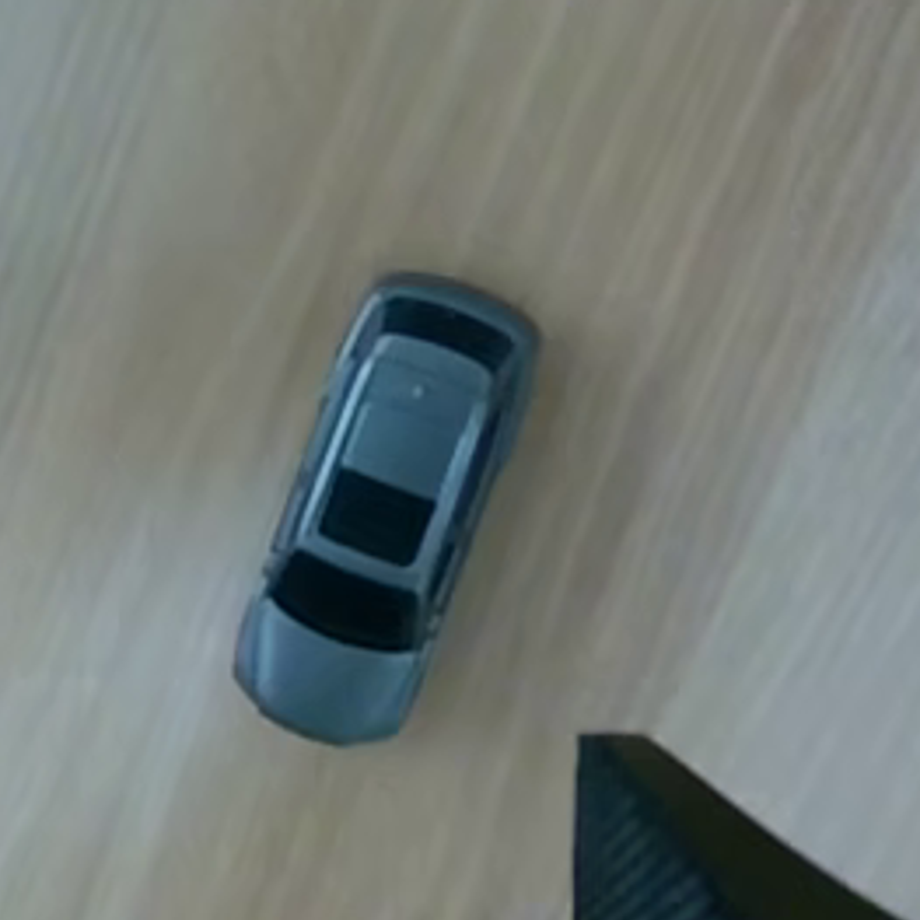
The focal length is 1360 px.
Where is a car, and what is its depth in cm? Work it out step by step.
Location: (425, 400)
Opposite edges: (298, 734), (467, 289)
Size in the image = sqrt((467 - 298)^2 + (734 - 289)^2) = 476 px
Real size ≈ 6.8 cm
Depth = focal length * real size / size in the image = 1360 * 6.8 / 476 = 19.4 cm
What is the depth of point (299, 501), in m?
0.185
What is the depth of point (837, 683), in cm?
20.3
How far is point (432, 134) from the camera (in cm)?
19.5
